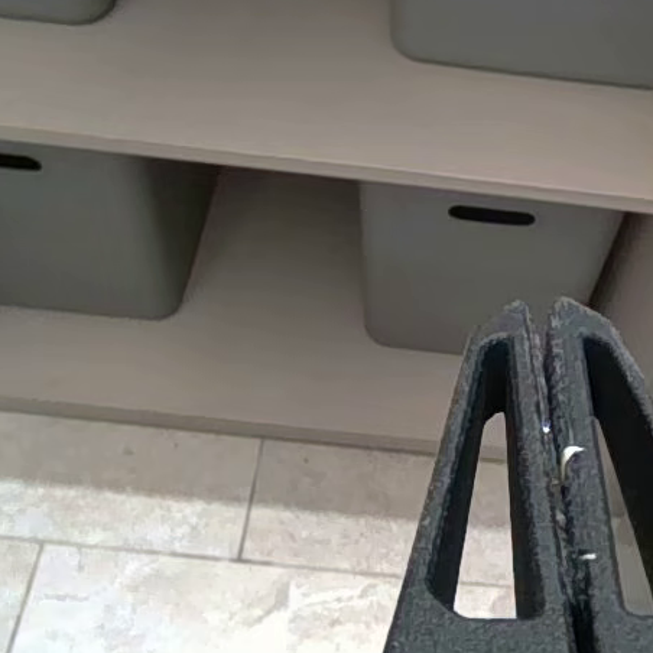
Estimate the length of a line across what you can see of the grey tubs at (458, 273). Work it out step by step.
True size ≈ 23.1 cm
Endpoints: (363, 263), (594, 288)
Apparent size = √((594 − 363)² + (288 − 263)²) = 232 px
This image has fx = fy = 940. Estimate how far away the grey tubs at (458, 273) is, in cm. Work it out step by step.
Distance from the camera = focal length × true size ÷ apparent size = 940 × 23.1 ÷ 232 = 93.6 cm
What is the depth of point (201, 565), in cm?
95.3
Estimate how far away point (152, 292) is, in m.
1.003
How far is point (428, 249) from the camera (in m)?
0.896
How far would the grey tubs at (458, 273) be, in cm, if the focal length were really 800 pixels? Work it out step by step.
Distance from the camera = focal length × true size ÷ apparent size = 800 × 23.1 ÷ 232 = 79.7 cm
